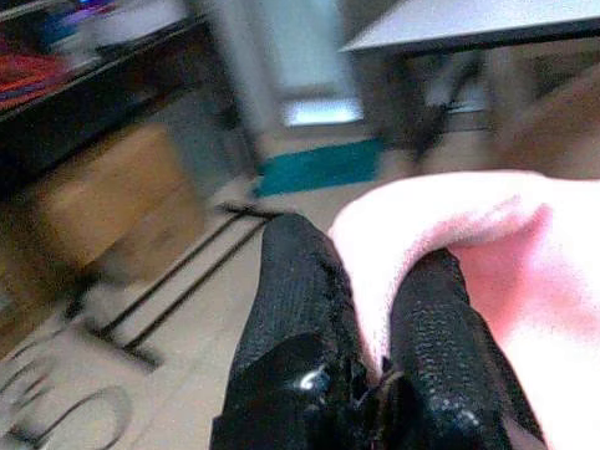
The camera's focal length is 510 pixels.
From the viewpoint of this photo, point [318, 249] is 77 millimetres away.
From the viewpoint of this photo, point [362, 352] is 66 millimetres away.
Looking through the camera, point [359, 252] is about 75 millimetres away.
